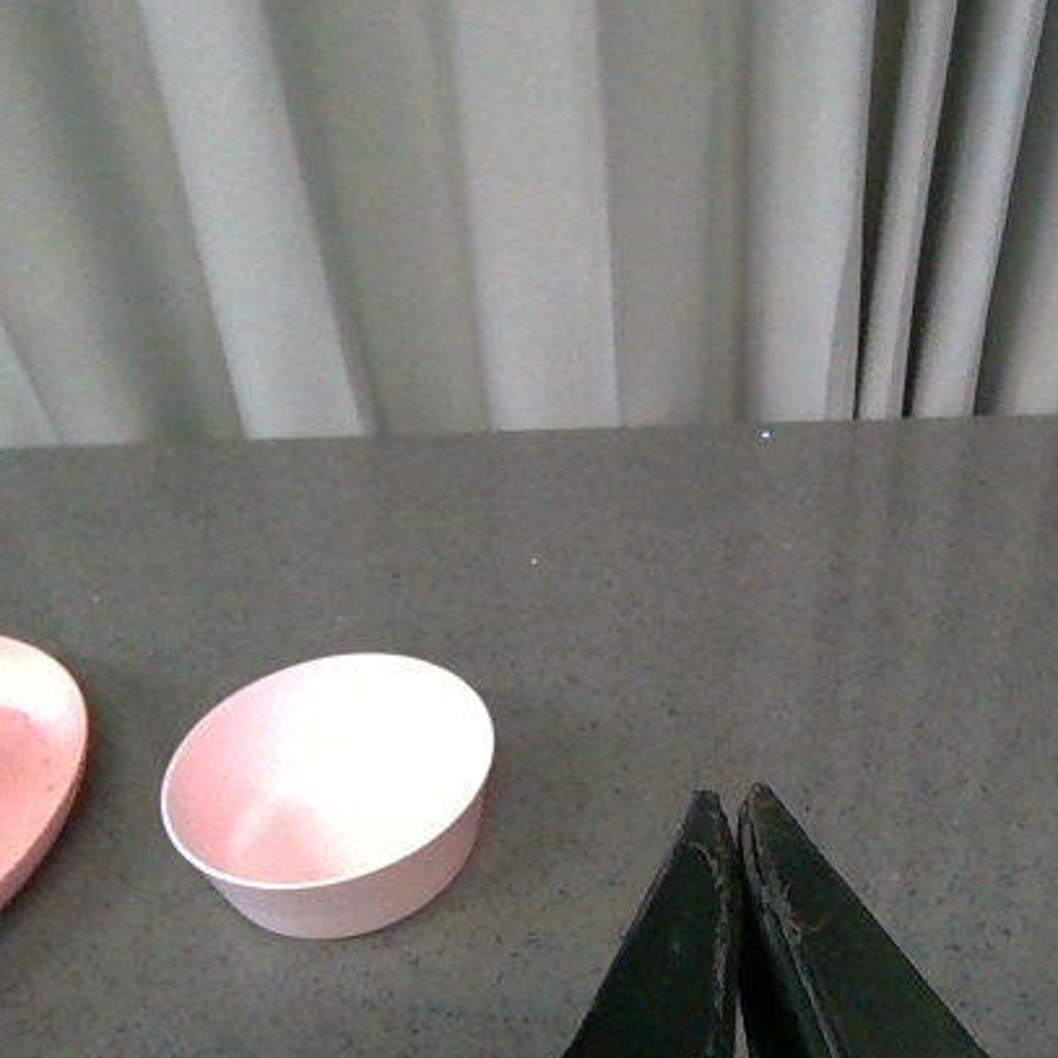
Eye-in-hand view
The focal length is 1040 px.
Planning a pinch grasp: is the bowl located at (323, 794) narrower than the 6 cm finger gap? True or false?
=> false
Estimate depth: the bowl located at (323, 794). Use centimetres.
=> 43.0
